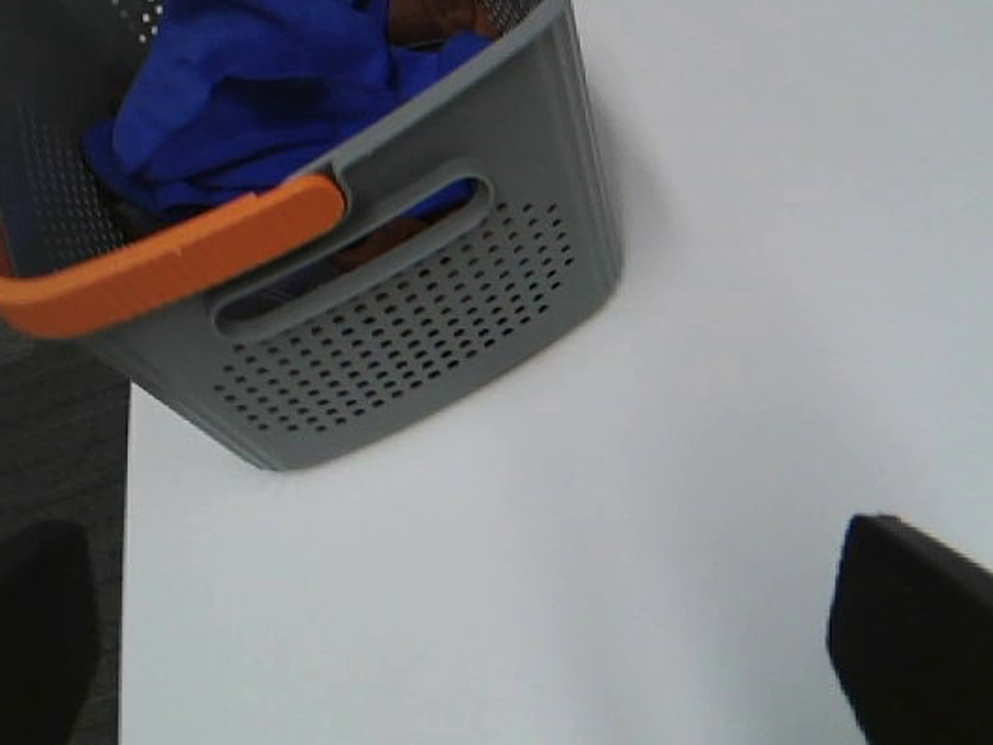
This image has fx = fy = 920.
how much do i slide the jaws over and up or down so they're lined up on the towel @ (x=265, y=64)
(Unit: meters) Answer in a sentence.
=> I'd say 0.103m to the left and 0.034m up.
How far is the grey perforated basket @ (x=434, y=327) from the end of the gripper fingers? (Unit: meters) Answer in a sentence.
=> I'd put it at 0.301m.
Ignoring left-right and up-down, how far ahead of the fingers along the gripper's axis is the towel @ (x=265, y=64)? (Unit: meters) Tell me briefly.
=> 0.431m forward.
